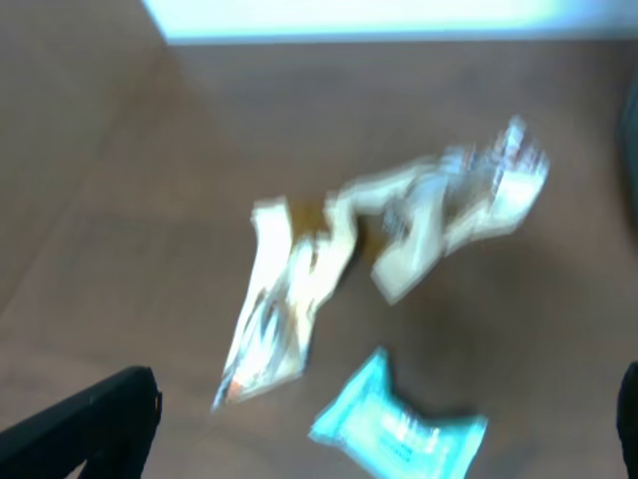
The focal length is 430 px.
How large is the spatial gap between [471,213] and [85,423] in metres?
0.420

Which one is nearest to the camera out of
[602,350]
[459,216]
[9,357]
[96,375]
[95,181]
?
[602,350]

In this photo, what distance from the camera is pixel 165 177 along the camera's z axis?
2.018 ft

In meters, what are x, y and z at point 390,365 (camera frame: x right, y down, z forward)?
(0.069, 0.121, 0.410)

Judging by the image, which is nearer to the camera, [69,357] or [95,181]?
[69,357]

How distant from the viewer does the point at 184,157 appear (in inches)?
24.68

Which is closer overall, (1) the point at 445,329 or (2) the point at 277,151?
(1) the point at 445,329

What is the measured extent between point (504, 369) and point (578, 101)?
0.353 meters

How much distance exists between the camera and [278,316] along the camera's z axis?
41.3cm

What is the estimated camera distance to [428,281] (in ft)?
1.451

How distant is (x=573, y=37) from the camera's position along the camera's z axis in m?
0.562

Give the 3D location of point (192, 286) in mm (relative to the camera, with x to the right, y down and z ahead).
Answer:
(-144, 54, 513)

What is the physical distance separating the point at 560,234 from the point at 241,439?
379 millimetres

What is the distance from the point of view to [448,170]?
48.9cm

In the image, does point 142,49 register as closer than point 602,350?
No

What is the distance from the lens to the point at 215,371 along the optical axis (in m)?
0.454

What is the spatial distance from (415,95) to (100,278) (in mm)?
468

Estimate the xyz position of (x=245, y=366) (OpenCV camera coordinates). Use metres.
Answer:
(-0.066, 0.116, 0.402)

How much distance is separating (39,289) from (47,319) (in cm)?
5.0

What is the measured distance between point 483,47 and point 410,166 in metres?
0.235

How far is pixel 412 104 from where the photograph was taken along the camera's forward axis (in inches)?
22.57

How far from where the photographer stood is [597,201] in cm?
43.7

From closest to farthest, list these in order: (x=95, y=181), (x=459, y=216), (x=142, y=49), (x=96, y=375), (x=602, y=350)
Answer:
(x=602, y=350) → (x=459, y=216) → (x=96, y=375) → (x=95, y=181) → (x=142, y=49)
